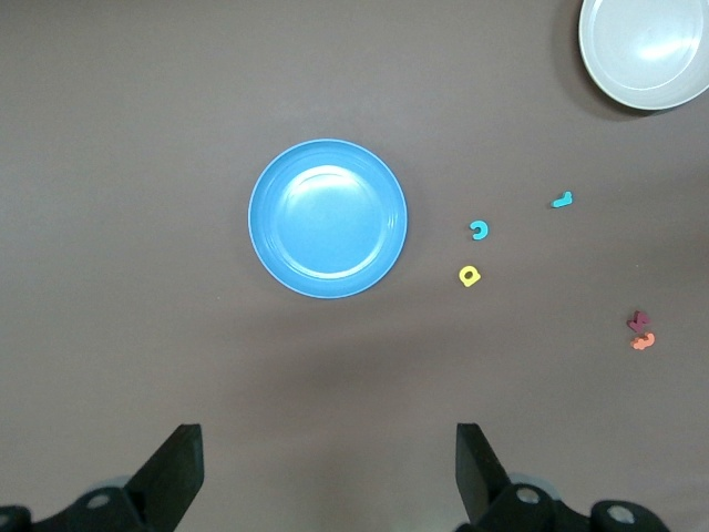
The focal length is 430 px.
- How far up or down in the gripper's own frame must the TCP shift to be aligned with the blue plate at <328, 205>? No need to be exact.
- The TCP, moving up or down in the gripper's own frame to center on the blue plate at <328, 205>, needs to go 11 cm up.
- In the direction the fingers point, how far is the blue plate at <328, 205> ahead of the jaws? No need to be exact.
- Measured along the approach axis, the fingertips are short of the blue plate at <328, 205> by 40 cm.
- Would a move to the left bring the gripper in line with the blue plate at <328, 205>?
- Yes.
